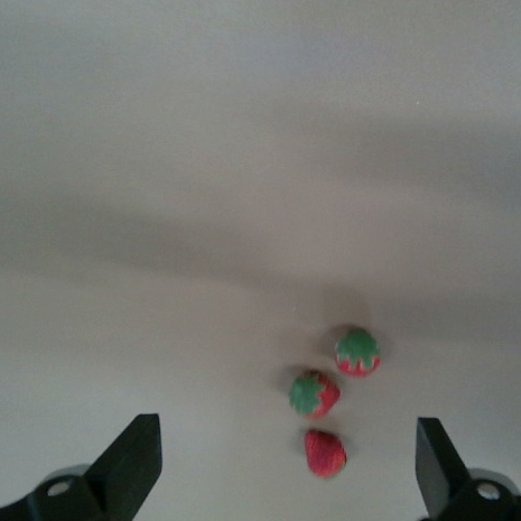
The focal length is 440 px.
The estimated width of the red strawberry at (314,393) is 33 millimetres.
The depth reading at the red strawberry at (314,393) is 308 millimetres.
